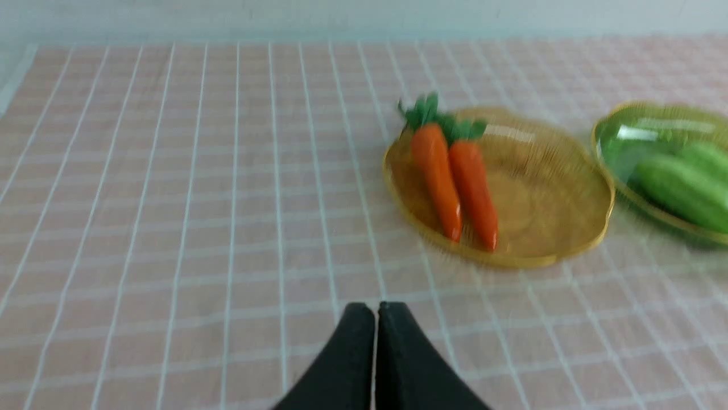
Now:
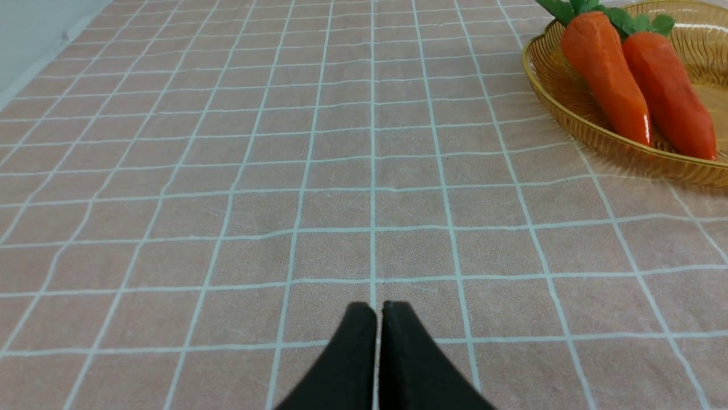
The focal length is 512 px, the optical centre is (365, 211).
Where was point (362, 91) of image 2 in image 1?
[269, 180]
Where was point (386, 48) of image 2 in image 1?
[285, 133]
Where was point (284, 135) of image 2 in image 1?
[210, 224]
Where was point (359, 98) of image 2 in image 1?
[267, 187]
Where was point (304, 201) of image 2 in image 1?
[232, 286]
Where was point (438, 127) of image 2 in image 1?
[326, 215]
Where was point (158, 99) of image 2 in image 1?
[99, 188]
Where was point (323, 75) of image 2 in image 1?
[236, 163]
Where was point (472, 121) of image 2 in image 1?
[350, 209]
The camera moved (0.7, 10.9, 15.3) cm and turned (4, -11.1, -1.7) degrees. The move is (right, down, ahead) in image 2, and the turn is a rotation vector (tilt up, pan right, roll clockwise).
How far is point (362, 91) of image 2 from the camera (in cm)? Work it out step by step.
Same point in image 1: (269, 180)
Lens distortion: small
With the camera's turn undone = (269, 180) rotated by (-4, 11.1, 1.7) degrees = (370, 215)
Parallax in y = 215 − 91 = 124 px
Pixels from centre = 215 − 211 = 4 px
Depth = (focal length × move down − pixels from centre × move ahead) / parallax = (512 × 10.9 − 4 × 15.3) / 124 = (5580.8 − 61.2) / 124 = 5519.6 / 124 = 44.5 cm
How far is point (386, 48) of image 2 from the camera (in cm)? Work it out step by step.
Same point in image 1: (285, 133)
Lens distortion: small
With the camera's turn undone = (285, 133) rotated by (-4, 11.1, 1.7) degrees = (387, 169)
Parallax in y = 169 − 48 = 121 px
Pixels from centre = 169 − 211 = -42 px
Depth = (focal length × move down − pixels from centre × move ahead) / parallax = (512 × 10.9 − (-42) × 15.3) / 121 = (5580.8 − (-642.6)) / 121 = 6223.4 / 121 = 51.4 cm
